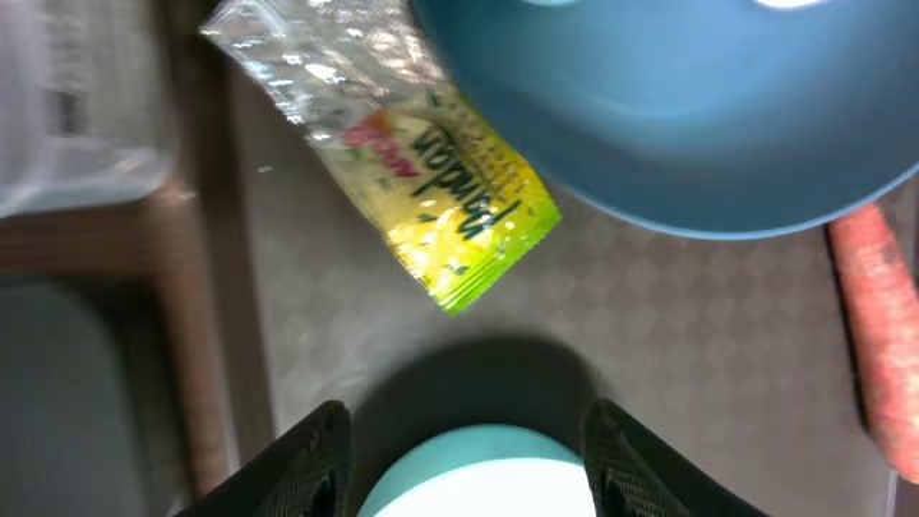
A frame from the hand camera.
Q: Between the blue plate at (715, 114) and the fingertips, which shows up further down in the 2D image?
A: the fingertips
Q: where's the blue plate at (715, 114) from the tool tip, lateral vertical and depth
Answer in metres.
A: right: 0.10 m, up: 0.04 m, forward: 0.11 m
